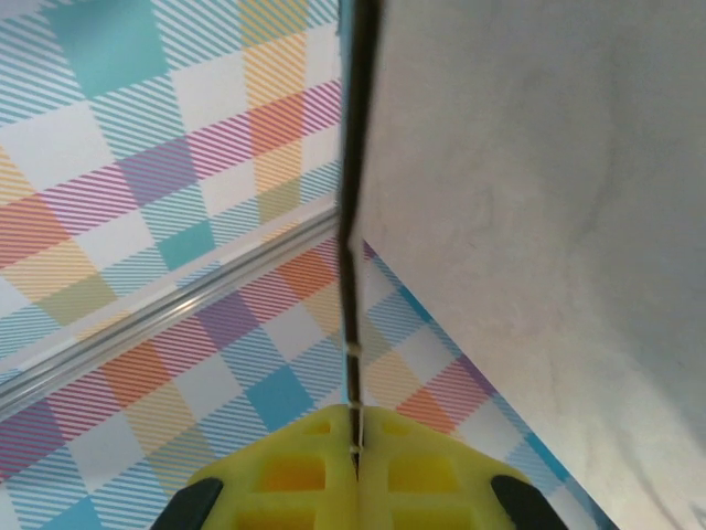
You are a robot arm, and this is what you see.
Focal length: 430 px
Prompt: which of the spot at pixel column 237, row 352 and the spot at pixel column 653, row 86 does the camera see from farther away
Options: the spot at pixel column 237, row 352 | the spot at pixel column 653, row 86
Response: the spot at pixel column 237, row 352

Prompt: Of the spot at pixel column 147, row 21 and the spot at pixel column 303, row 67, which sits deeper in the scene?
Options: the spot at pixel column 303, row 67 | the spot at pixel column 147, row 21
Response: the spot at pixel column 303, row 67

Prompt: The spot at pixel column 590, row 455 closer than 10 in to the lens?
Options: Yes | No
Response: No

